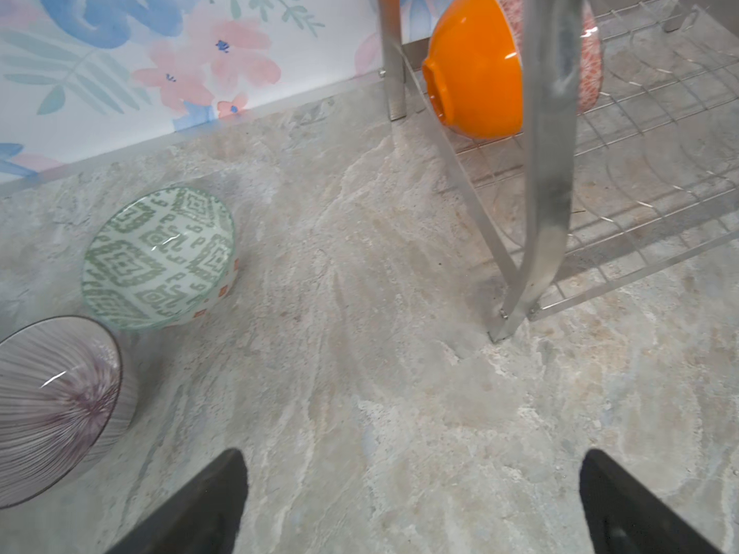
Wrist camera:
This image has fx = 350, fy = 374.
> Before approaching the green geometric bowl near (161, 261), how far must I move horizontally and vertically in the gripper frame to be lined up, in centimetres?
The gripper should go 23.1 cm to the left and 5.0 cm down.
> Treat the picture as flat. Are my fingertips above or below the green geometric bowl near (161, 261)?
The fingertips appear below the green geometric bowl near (161, 261) in the picture.
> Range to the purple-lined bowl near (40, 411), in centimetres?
26.3 cm.
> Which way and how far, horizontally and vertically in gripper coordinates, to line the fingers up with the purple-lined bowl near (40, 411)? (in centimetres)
The alignment correction needed for the purple-lined bowl near (40, 411) in the gripper frame is 28.3 cm to the left and 12.1 cm down.
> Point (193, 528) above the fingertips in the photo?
No.
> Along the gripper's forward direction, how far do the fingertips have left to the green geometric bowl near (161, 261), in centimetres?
About 22.9 cm.
